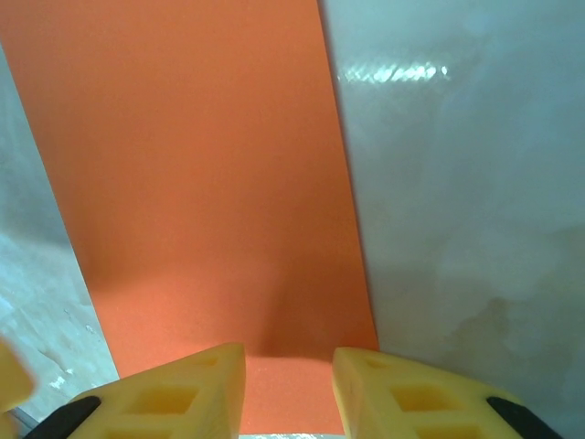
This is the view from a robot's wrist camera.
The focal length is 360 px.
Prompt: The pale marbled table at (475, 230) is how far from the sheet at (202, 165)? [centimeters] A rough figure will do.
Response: 6 cm

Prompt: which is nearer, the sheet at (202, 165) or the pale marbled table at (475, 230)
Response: the pale marbled table

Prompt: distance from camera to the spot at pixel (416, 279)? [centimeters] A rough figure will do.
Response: 7 cm

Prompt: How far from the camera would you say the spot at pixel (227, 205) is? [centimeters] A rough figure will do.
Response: 9 cm

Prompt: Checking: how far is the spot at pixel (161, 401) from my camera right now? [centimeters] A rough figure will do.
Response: 7 cm

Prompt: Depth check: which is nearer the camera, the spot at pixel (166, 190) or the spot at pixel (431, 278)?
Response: the spot at pixel (431, 278)

